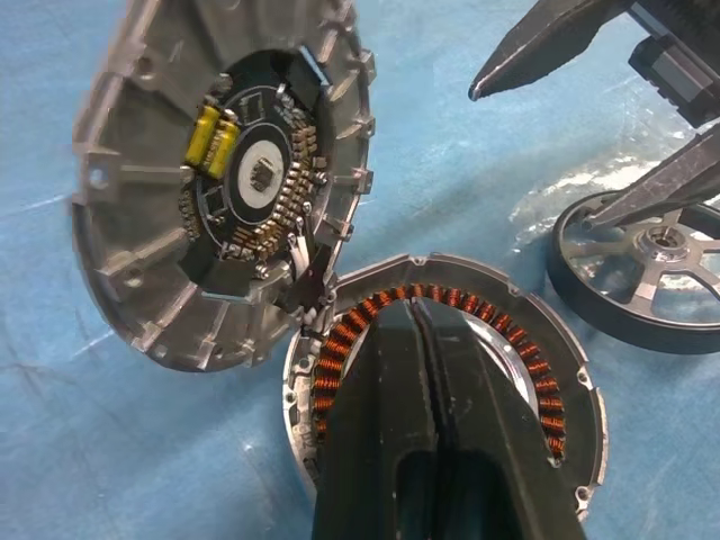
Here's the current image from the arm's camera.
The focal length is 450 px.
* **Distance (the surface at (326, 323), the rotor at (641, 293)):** 118mm
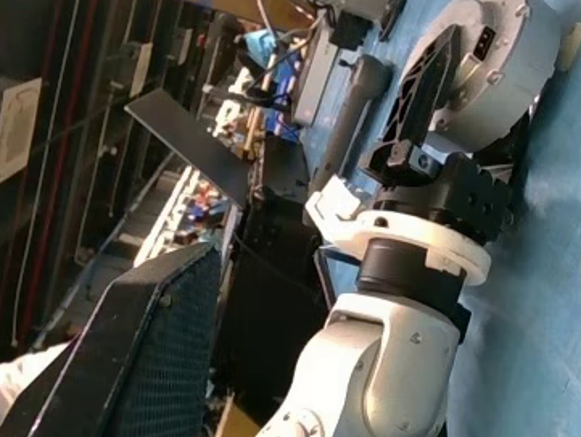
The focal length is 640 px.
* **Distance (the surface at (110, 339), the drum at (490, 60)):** 253mm
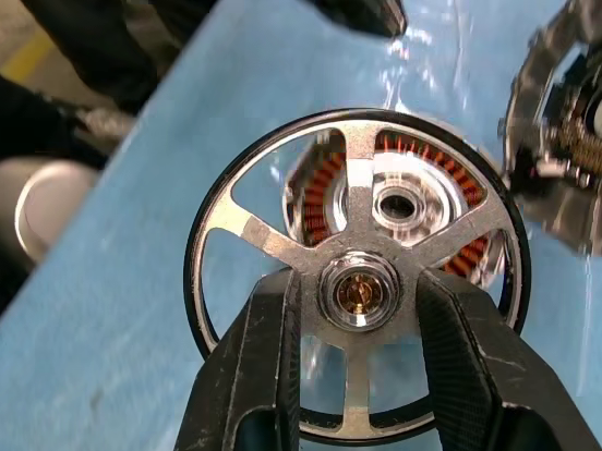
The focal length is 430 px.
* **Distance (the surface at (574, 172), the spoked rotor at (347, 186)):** 94mm
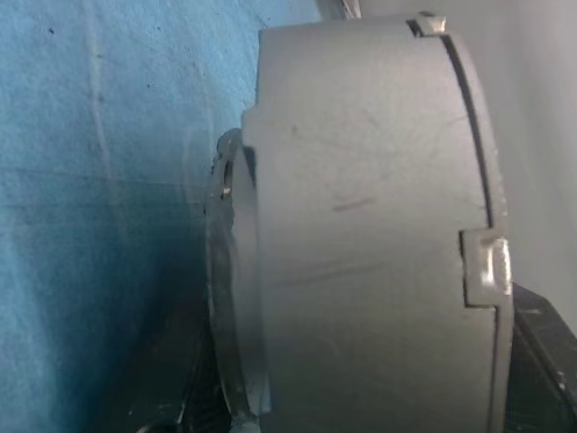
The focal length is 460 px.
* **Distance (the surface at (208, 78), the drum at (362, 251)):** 111mm
